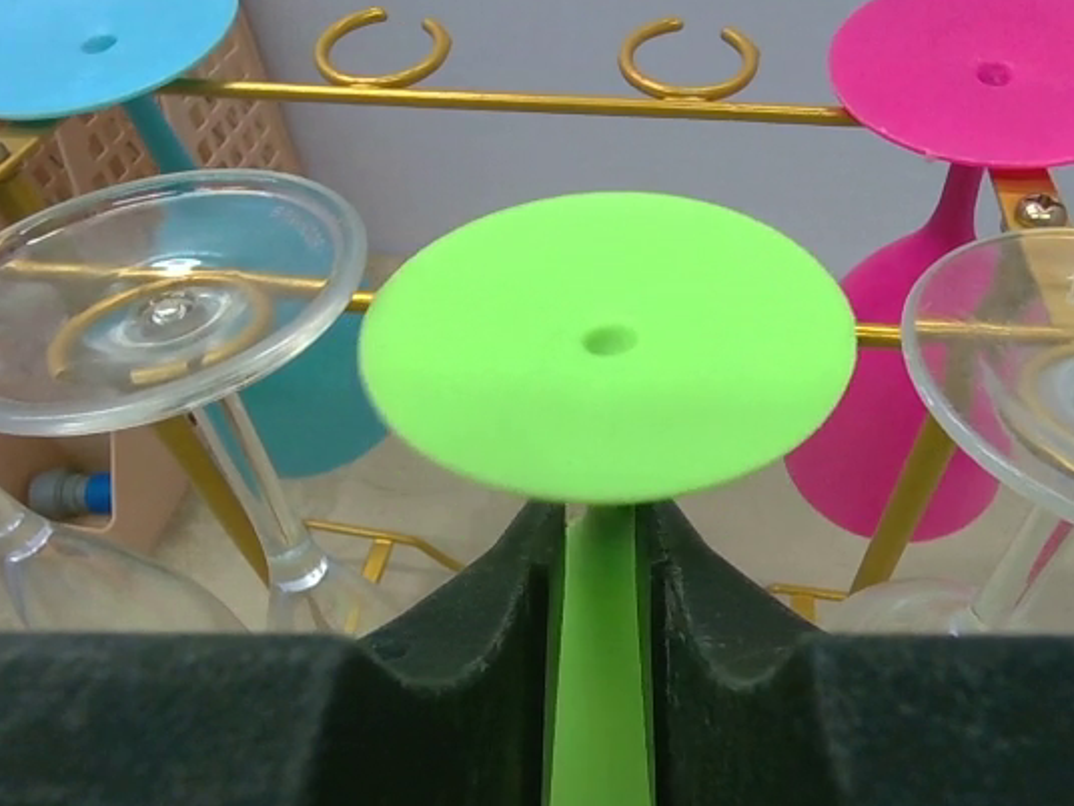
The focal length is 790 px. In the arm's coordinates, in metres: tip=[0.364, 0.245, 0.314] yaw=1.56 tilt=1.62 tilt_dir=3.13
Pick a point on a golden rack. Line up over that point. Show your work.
Golden rack: at (1030, 201)
Going straight down, the gripper lands at: (600, 501)
Error right in the picture: about 0.088 m
Error up in the picture: about 0.049 m
Picture right, in the arm's axes = (cos(yaw), sin(yaw)) = (cos(1.56), sin(1.56)) = (0.011, 1.000)
Picture up, in the arm's axes = (-sin(yaw), cos(yaw)) = (-1.000, 0.011)
Move = error right * picture right + error up * picture up = 0.088 * (0.011, 1.000) + 0.049 * (-1.000, 0.011) = (-0.048, 0.089) m
New position = tip + move = (0.364, 0.245) + (-0.048, 0.089) = (0.316, 0.334) m
Length of the move = sqrt((-0.048)^2 + 0.089^2) = 0.101 m
Already lined up (within 0.02 m)? 0.101 >= 0.02, so no
